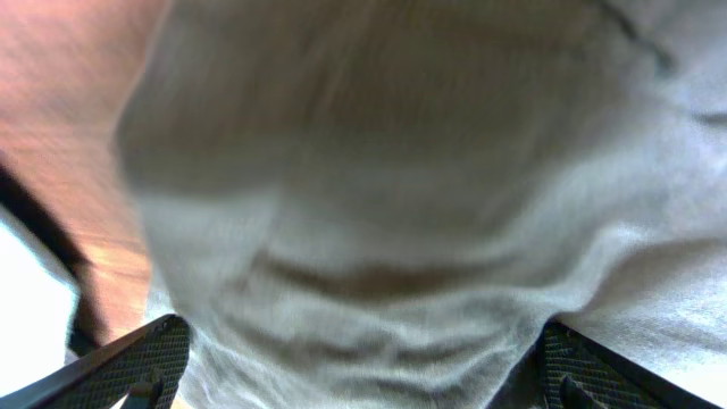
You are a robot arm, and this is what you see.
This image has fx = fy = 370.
<question>The spot at pixel 88,267 vs the spot at pixel 99,38: is the first one nearer the camera? Return a boolean.</question>
<answer>False</answer>
<question>Which is the more faraway one, the spot at pixel 387,107 or the spot at pixel 437,270?</question>
<answer>The spot at pixel 437,270.</answer>
<question>What's the depth of the spot at pixel 25,48 in this frame?</question>
<answer>6.6 centimeters.</answer>
<question>What's the distance to the spot at pixel 93,368 from the camera position?</question>
<answer>6.4 centimeters.</answer>
<question>Can you measure the spot at pixel 25,48 to the spot at pixel 88,267?</question>
<answer>7.5 centimeters.</answer>
